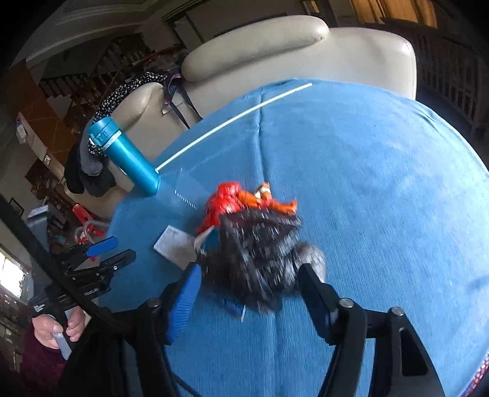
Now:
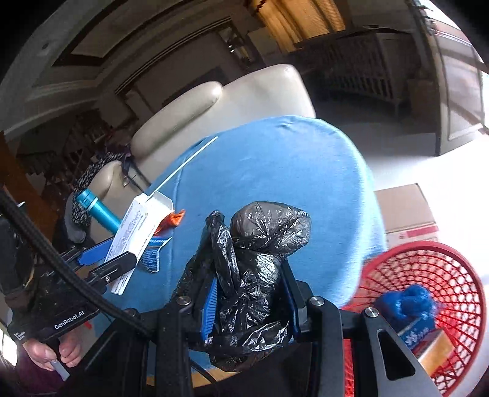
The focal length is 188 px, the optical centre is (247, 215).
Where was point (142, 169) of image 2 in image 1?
[193, 96]
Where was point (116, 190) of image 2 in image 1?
[151, 117]
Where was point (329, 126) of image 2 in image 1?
[480, 159]
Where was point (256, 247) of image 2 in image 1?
moved
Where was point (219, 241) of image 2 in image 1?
moved
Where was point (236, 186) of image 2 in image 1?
[396, 195]
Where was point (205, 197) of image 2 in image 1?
[335, 187]
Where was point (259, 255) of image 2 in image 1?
moved
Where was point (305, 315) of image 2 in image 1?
on the gripper
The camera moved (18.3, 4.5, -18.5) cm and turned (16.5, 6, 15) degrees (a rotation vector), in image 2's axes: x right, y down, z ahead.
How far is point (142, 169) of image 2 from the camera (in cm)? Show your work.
In image 1: (193, 96)
Lens distortion: too large to triangulate
Depth by eye ≈ 82.4 cm
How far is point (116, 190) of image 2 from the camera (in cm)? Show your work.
In image 1: (151, 117)
Lens distortion: too large to triangulate
Depth by eye ≈ 85.4 cm
